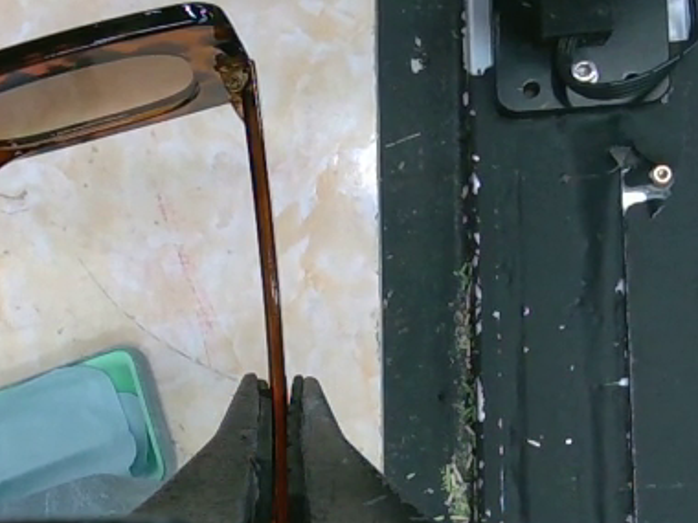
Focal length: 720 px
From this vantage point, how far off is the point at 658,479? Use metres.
Approximately 0.296 m

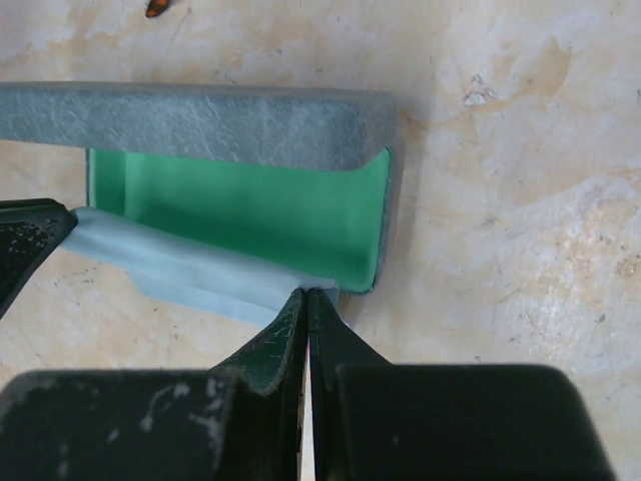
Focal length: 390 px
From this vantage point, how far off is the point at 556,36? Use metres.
Approximately 0.145 m

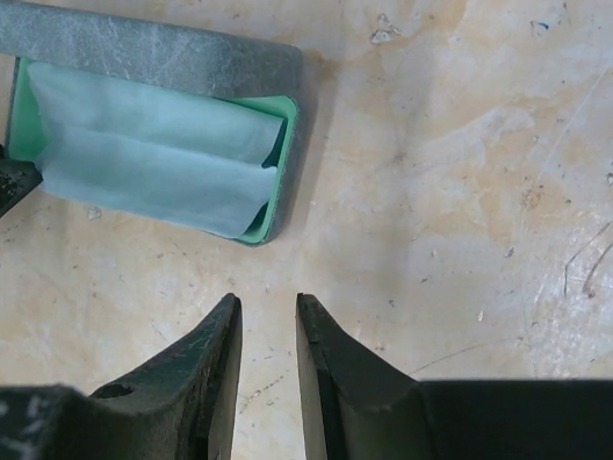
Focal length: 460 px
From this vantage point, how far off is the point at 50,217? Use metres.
Approximately 0.252 m

